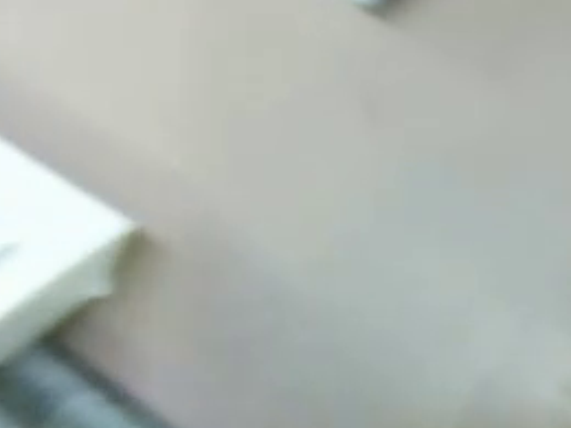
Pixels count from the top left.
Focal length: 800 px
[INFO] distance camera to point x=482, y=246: 27 centimetres.
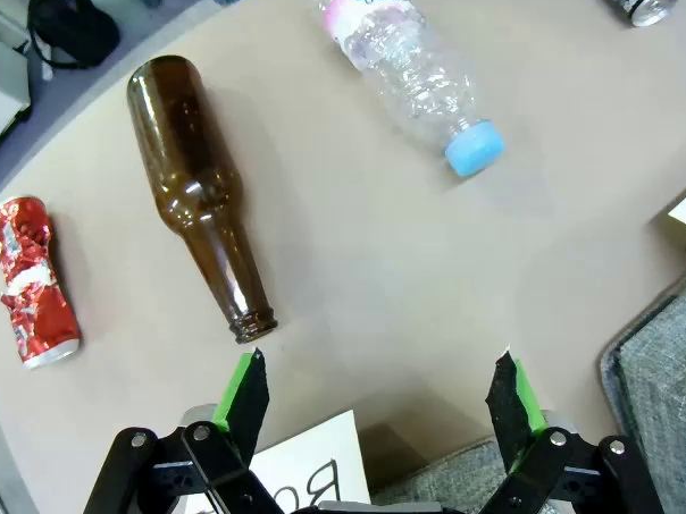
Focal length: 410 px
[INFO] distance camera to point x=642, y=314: 21 centimetres.
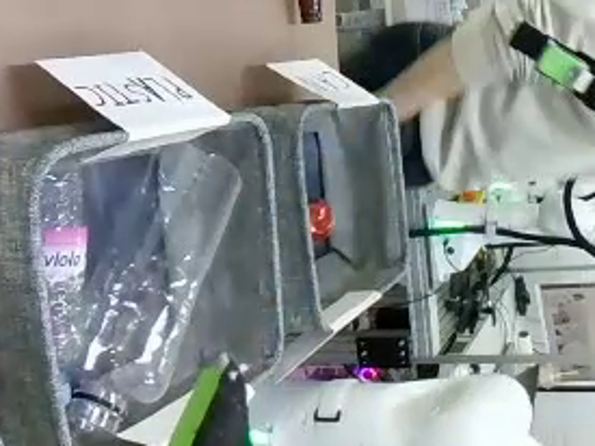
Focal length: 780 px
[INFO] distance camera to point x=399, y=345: 202 centimetres.
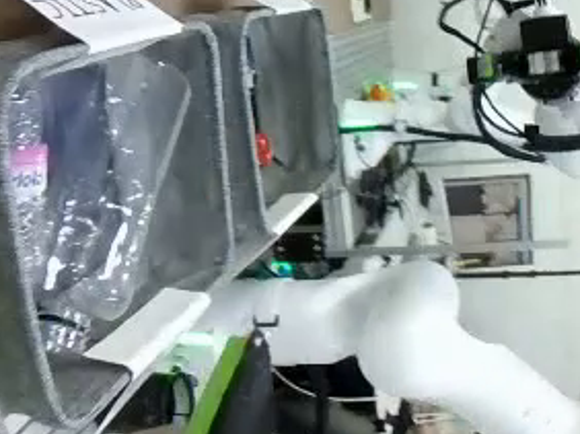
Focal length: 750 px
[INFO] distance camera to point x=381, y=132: 195 centimetres.
